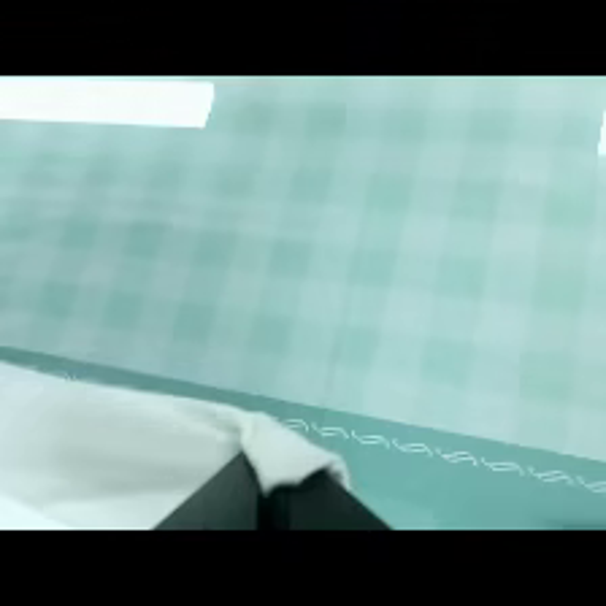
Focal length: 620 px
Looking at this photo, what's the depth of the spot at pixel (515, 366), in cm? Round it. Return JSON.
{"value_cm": 51}
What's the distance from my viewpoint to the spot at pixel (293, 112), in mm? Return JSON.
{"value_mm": 637}
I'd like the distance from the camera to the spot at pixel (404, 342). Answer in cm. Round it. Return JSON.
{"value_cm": 54}
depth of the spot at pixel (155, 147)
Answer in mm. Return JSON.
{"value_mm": 662}
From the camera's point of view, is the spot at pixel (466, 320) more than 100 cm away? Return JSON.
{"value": false}
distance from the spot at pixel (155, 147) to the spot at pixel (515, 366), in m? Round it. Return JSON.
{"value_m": 0.42}
